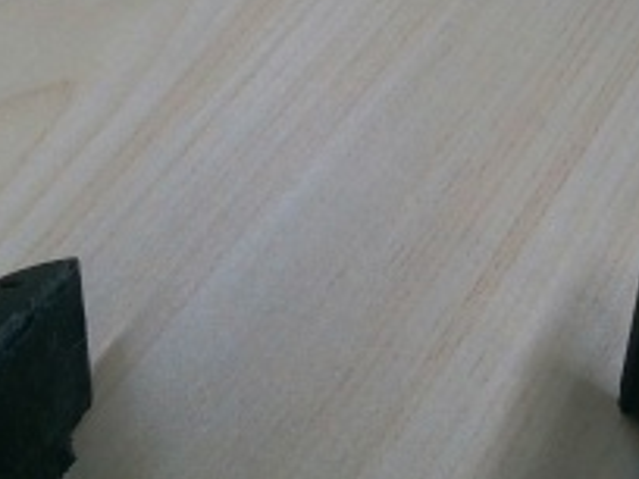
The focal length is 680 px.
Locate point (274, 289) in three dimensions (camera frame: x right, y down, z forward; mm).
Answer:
(-8, 8, 113)

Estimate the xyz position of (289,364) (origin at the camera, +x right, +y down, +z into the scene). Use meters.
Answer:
(-0.005, 0.020, 0.107)

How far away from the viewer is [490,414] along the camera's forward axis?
0.342 ft

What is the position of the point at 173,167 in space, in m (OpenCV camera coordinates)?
(-0.027, -0.013, 0.124)

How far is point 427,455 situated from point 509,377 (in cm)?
1.8

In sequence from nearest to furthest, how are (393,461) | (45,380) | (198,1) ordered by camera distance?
(45,380), (393,461), (198,1)

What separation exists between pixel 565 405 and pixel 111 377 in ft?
0.23

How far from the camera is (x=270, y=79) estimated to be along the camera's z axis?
0.442ft

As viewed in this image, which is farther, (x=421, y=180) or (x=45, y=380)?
(x=421, y=180)

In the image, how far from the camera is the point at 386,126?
0.426 feet

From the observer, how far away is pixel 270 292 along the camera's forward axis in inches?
4.43

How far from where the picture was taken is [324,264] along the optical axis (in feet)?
0.38

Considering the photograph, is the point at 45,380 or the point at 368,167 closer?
the point at 45,380

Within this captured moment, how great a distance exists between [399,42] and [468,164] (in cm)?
3.2

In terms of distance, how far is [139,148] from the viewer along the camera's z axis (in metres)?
0.13

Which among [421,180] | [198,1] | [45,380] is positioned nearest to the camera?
[45,380]

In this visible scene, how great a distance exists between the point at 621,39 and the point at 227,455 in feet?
0.38

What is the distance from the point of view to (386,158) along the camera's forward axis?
4.98 inches

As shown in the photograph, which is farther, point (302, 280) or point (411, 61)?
point (411, 61)

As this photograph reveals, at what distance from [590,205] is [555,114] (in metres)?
0.02

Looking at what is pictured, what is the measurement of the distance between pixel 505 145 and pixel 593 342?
40mm

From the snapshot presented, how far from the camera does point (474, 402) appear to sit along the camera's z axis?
0.10 meters

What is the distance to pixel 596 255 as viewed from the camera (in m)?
0.12
